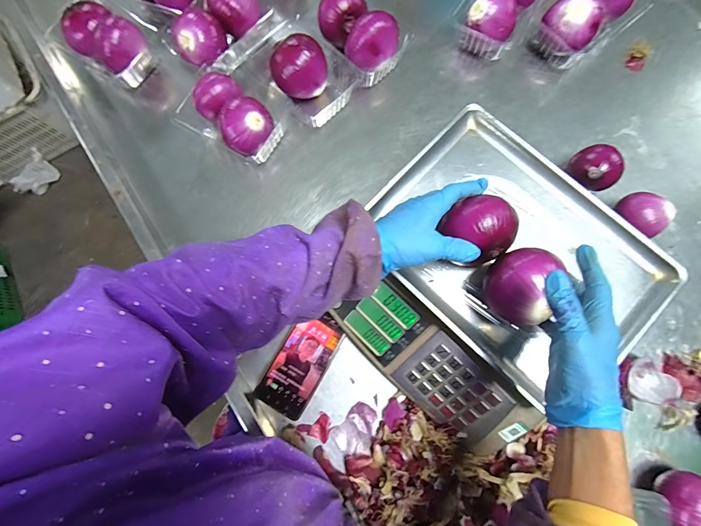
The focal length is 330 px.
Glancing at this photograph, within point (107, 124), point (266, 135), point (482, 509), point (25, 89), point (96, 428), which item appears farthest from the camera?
point (25, 89)

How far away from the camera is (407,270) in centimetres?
40.3

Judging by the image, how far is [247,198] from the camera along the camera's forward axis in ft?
1.819

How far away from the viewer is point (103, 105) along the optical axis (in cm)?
60.4

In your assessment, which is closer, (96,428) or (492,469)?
(96,428)

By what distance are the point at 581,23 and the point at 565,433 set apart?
61.7 centimetres

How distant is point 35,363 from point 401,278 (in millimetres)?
331

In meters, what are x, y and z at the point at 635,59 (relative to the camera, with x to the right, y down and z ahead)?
(0.510, -0.364, 0.585)

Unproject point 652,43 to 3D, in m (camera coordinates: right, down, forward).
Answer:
(0.543, -0.394, 0.587)

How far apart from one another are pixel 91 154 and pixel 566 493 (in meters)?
0.739

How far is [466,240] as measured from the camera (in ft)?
1.112

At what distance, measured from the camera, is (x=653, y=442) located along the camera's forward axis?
1.554 ft

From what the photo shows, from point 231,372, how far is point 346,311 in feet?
0.679

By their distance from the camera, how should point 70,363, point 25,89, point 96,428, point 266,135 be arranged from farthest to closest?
point 25,89 > point 266,135 > point 70,363 > point 96,428

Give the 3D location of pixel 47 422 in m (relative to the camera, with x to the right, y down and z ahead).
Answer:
(-0.135, 0.071, 0.146)

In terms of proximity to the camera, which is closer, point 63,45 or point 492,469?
point 492,469

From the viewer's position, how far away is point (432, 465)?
1.428 ft

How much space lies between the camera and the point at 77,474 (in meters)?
0.151

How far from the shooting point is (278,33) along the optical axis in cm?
56.3

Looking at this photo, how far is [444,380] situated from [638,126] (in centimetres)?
55.8

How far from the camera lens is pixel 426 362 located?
0.440 m

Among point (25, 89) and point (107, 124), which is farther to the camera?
point (25, 89)

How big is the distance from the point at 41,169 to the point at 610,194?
193.8cm
